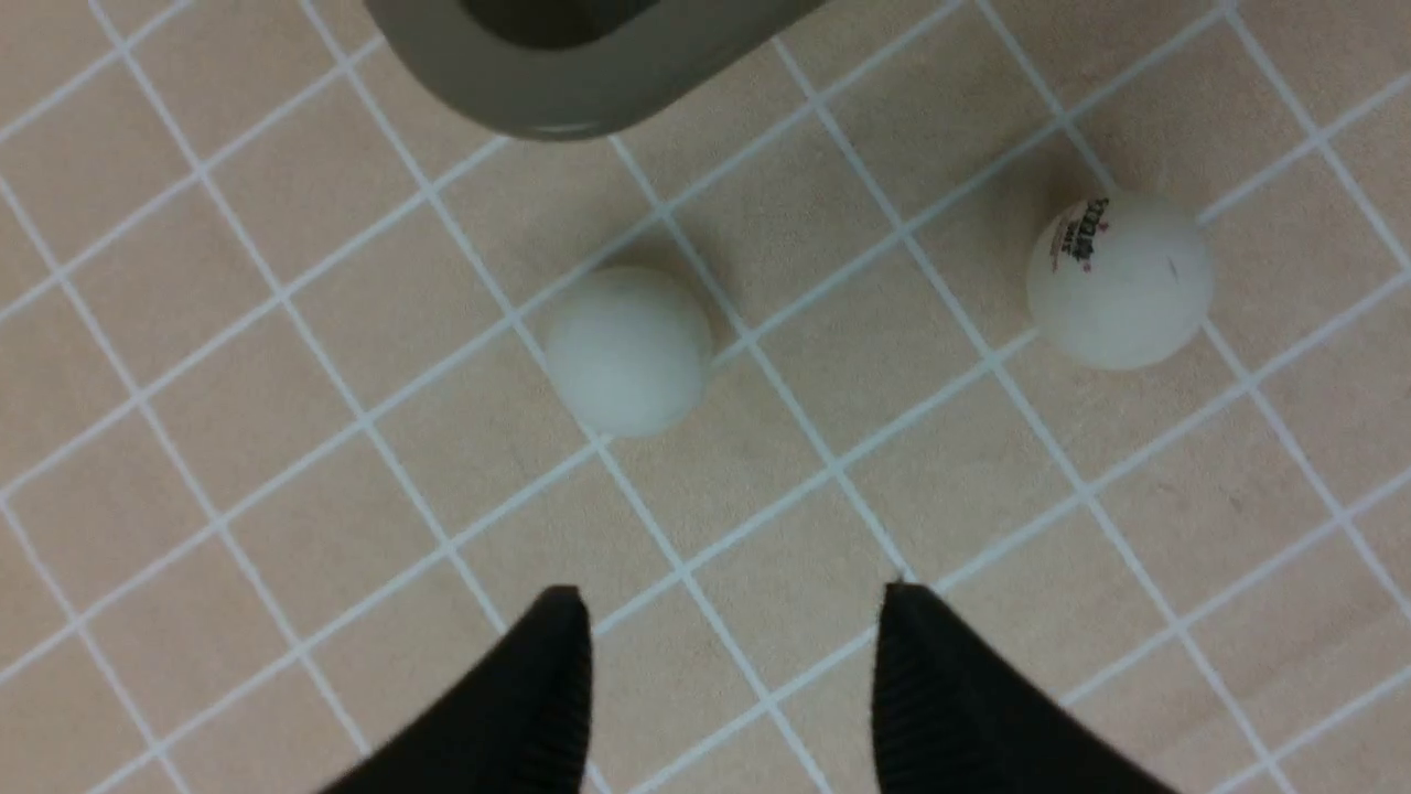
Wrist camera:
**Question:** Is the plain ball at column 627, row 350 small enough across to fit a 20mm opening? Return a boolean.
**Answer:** false

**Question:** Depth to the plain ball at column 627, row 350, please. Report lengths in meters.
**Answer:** about 0.220m

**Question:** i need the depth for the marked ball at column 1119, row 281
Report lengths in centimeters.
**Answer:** about 21.1cm

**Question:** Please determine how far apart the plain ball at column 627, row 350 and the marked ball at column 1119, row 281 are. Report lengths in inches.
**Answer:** about 4.2in

